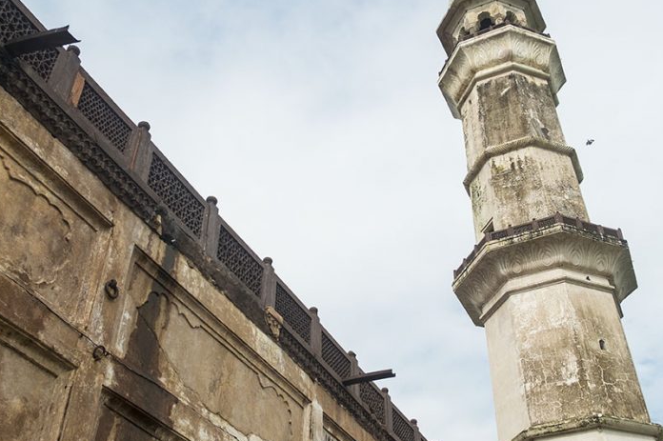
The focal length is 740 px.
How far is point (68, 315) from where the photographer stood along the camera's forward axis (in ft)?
18.9

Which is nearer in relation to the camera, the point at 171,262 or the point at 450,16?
the point at 171,262

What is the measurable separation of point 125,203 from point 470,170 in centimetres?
1089

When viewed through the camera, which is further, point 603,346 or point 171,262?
point 603,346

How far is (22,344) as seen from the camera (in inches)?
207

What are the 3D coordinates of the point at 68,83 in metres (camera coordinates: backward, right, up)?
(-6.50, -2.30, 1.20)

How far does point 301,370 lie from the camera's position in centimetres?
893

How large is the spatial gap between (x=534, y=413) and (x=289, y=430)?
5.58m

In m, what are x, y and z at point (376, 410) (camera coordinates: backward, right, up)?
(-11.01, 0.68, -2.83)

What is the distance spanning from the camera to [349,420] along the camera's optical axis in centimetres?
984

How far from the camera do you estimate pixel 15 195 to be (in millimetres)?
5604

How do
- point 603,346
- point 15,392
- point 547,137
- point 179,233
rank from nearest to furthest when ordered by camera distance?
1. point 15,392
2. point 179,233
3. point 603,346
4. point 547,137

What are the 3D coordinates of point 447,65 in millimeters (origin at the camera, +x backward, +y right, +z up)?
(-18148, 2871, 3846)

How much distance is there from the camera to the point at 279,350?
8.55 meters

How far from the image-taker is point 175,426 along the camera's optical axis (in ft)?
21.1

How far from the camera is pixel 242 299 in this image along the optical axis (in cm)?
806

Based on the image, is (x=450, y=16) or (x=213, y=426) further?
(x=450, y=16)

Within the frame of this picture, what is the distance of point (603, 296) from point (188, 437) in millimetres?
9287

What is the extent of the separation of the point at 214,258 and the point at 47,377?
261cm

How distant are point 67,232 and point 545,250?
956 centimetres

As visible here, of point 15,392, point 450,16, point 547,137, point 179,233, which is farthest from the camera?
point 450,16

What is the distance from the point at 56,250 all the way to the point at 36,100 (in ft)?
3.97

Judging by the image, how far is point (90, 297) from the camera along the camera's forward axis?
6.02m
